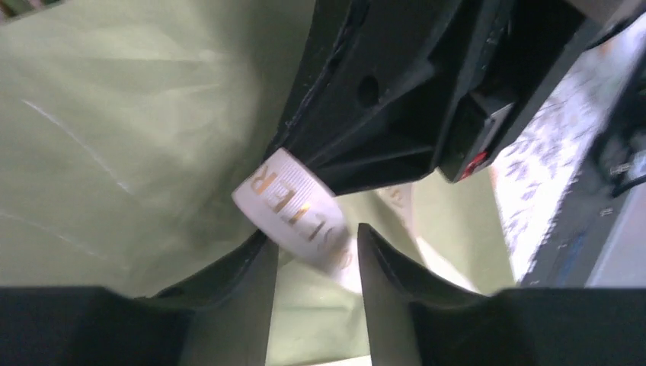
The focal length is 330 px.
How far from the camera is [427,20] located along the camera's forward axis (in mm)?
68

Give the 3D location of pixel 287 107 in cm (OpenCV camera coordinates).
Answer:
(-1.3, -2.8, 11.7)

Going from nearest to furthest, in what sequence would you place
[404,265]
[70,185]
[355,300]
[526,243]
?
1. [404,265]
2. [70,185]
3. [355,300]
4. [526,243]

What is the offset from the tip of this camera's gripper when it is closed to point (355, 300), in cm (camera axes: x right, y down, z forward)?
(2.1, 5.0, 4.6)

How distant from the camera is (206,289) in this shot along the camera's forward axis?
0.074 metres

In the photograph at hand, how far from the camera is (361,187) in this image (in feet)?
0.446

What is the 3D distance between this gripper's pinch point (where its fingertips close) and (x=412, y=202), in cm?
8.0

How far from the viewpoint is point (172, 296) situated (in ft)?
0.225

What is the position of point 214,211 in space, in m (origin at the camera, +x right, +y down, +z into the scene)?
(-0.048, 0.011, 0.142)

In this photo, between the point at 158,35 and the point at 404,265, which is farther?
the point at 158,35

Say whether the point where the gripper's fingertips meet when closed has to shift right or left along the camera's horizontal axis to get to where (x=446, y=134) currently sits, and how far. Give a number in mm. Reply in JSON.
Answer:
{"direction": "right", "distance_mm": 45}

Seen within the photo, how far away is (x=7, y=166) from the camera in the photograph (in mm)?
103

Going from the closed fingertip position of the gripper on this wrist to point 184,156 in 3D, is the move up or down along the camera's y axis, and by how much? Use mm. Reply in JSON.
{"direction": "up", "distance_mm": 31}

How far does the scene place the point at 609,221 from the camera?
403 millimetres

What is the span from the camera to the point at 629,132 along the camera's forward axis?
0.379 metres

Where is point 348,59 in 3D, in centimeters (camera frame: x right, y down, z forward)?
(0.7, -3.6, 9.3)

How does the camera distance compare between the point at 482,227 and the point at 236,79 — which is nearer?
the point at 236,79

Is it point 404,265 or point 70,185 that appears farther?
point 70,185

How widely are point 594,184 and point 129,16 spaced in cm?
47.1

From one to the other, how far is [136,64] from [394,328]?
0.395 feet

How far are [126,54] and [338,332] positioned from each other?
17.2 centimetres

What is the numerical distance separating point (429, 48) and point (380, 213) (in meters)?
0.132

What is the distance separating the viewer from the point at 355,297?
0.195 metres

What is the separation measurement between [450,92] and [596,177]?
15.93 inches

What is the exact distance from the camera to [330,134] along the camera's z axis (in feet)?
0.338

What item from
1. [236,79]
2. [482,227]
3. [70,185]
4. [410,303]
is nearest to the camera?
[410,303]

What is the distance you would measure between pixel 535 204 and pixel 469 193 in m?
0.170
